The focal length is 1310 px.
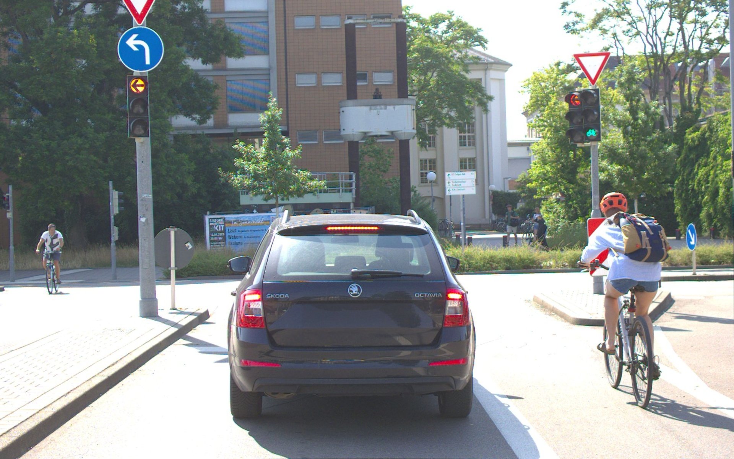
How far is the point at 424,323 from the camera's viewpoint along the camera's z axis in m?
8.52

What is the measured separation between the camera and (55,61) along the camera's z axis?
5361 centimetres

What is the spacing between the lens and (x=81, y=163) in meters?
54.1

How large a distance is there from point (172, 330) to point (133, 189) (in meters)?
42.1

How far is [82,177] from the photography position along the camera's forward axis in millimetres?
60118

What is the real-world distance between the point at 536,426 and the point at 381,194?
5741 centimetres

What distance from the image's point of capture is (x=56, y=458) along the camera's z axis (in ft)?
26.2

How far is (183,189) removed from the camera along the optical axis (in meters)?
58.1

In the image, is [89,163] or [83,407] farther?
[89,163]

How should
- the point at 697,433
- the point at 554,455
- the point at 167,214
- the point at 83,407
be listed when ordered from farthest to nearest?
the point at 167,214
the point at 83,407
the point at 697,433
the point at 554,455

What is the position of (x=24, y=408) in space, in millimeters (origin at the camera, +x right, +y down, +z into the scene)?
(-2401, 1285, 9249)

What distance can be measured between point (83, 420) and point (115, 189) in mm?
47980

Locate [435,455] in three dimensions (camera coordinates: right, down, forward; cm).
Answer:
(44, 142, 812)

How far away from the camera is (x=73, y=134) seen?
55.6m

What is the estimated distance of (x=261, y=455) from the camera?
317 inches

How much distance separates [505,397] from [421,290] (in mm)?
2444

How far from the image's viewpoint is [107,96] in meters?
56.6

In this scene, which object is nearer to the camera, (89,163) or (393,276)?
(393,276)

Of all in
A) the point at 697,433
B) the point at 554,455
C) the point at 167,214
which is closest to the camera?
the point at 554,455

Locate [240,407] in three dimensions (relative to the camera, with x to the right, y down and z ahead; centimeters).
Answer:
(-89, 129, 935)

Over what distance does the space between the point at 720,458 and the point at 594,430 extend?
114 centimetres

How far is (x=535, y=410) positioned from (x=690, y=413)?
3.81 feet

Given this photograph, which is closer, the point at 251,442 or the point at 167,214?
the point at 251,442
